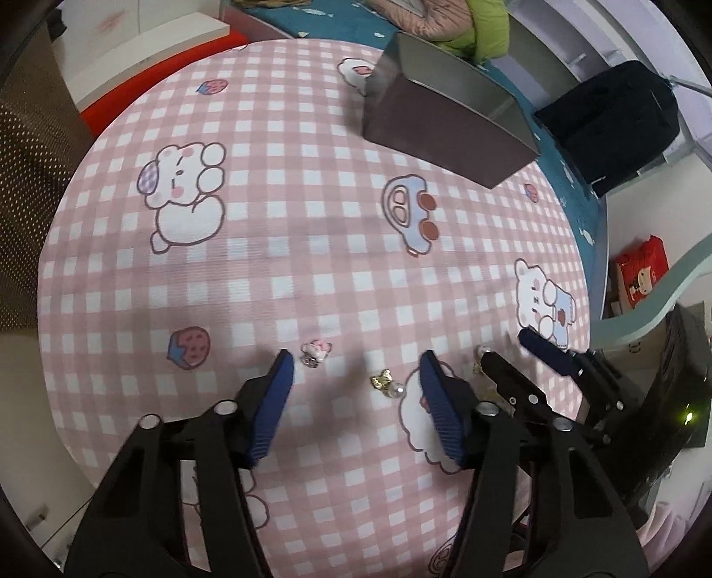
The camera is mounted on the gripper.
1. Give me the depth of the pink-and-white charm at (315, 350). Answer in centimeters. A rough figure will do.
15cm.
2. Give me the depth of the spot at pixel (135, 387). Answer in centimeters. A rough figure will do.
10cm.
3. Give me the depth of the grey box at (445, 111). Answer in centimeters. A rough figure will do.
15cm.
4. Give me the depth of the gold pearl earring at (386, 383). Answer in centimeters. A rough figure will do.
16cm.
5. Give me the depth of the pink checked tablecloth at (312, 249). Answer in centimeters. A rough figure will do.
16cm.
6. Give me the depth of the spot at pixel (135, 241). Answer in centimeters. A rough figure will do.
12cm.
